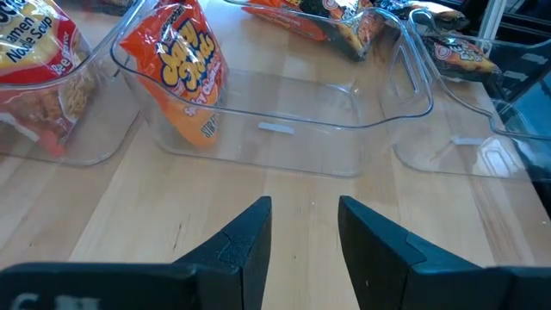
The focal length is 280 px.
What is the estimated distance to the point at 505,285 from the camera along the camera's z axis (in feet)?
0.12

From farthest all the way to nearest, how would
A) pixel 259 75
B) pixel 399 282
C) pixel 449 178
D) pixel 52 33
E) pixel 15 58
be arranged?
pixel 259 75 > pixel 449 178 > pixel 52 33 > pixel 15 58 > pixel 399 282

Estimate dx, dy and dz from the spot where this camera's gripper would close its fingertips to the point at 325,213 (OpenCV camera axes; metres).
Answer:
(0.036, 0.036, 0.164)

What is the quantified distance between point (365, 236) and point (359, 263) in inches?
0.43

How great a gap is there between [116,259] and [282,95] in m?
0.26

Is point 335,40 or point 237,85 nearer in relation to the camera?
point 237,85

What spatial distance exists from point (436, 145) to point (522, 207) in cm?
11.3

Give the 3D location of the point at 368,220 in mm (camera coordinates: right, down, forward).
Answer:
(27, 18, 82)

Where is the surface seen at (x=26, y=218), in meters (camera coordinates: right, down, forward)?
(-0.206, 0.049, 0.225)

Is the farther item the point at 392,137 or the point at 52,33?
the point at 392,137

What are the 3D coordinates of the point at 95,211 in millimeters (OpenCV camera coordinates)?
(-157, 46, 238)

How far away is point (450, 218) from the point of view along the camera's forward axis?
0.965 feet

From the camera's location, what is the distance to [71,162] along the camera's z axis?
0.853 ft

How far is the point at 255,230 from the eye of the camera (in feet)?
0.25

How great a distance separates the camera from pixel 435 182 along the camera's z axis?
319 mm

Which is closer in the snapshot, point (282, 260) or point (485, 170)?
point (282, 260)

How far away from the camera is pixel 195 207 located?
255 mm

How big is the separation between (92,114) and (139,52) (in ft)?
0.44

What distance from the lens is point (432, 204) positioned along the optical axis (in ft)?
0.99

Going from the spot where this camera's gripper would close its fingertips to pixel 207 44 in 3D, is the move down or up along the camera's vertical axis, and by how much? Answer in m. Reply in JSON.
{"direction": "up", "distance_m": 0.133}

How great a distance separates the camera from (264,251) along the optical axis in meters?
0.09

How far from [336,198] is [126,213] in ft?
0.65

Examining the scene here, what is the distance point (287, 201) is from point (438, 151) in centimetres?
21.3

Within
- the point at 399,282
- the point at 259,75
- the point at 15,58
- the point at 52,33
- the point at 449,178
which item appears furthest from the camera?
the point at 259,75

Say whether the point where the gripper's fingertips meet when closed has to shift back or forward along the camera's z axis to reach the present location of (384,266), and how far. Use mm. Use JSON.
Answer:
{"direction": "back", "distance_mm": 42}

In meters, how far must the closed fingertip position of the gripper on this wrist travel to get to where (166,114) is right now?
0.17

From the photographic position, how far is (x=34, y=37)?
0.774ft
